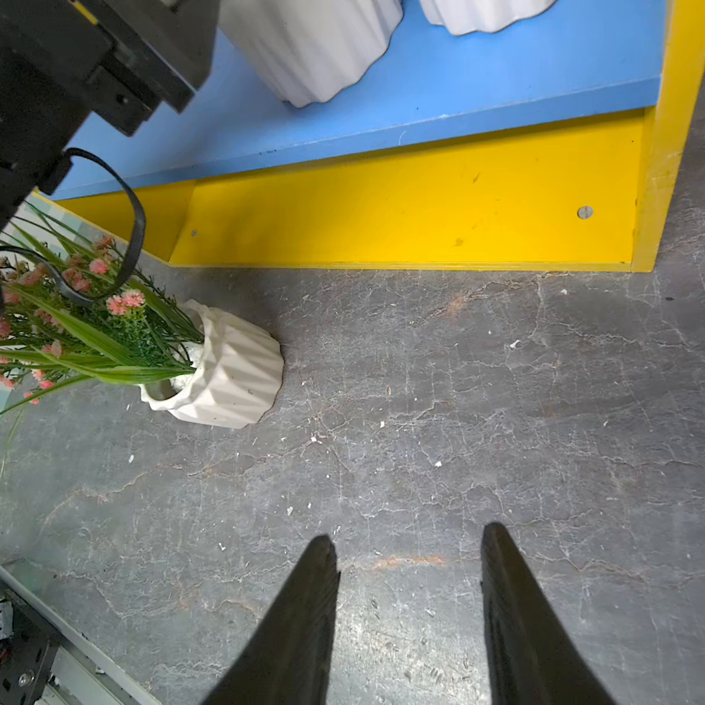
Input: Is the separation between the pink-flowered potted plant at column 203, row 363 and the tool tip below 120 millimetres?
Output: no
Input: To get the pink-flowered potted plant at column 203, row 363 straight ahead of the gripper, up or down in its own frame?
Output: down
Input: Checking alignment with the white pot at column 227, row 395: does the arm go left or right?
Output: left
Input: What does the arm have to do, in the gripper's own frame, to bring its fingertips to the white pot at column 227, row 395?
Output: left by 140 millimetres, down by 89 millimetres, forward by 202 millimetres
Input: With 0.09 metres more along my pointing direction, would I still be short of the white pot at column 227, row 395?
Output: yes
